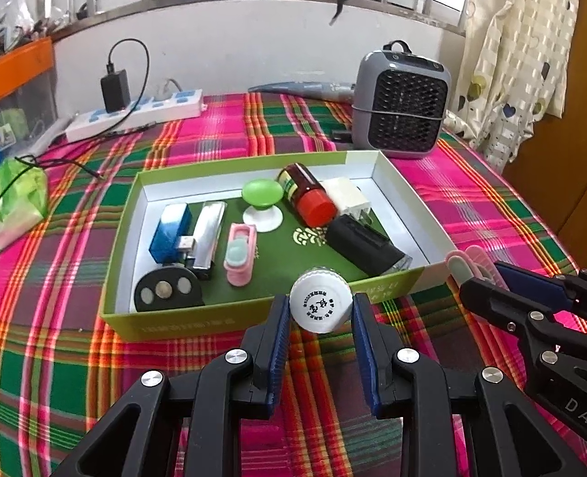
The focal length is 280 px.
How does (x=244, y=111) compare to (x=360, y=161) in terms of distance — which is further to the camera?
(x=244, y=111)

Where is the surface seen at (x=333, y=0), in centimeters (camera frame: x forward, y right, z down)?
(46.6, 7.6, -53.7)

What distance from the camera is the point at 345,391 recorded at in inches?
5.80

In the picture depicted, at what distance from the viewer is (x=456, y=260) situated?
139 mm

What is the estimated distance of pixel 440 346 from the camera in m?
0.164

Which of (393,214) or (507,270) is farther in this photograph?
(393,214)

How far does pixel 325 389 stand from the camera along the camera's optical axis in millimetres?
148

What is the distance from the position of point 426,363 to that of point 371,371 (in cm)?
1.7

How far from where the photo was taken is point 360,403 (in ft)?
0.464

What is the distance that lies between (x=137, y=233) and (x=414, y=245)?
23.8 cm

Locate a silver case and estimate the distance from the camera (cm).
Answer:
(207,236), 21.0 cm

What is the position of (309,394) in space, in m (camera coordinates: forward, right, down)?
(0.146, 0.008, 0.091)

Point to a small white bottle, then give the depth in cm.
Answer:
(319, 300), 11.4 cm

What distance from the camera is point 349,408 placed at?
5.50 inches

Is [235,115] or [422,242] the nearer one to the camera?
[422,242]

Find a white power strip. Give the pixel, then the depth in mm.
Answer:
(136, 115), 366 mm

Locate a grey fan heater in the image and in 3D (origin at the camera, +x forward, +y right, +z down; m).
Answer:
(399, 101), at (0.273, 0.116, -0.153)

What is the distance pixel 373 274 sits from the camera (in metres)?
0.197

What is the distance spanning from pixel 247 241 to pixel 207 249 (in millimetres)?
31

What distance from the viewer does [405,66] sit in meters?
0.244

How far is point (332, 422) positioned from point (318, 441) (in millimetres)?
14

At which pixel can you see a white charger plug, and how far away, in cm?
[346,195], 23.8 cm

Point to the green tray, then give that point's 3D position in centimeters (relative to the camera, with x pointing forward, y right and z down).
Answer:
(209,326), at (15.7, -5.1, 5.2)
